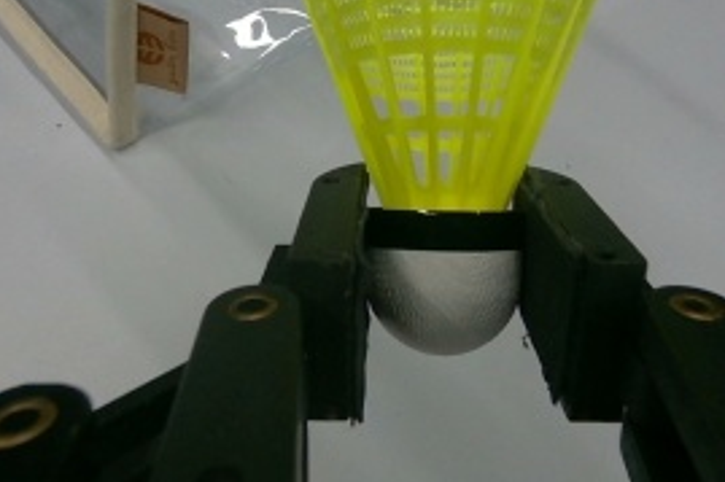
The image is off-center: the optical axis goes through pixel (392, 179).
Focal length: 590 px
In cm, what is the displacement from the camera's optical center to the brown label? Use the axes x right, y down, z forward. [-7.9, -4.6, 19.8]
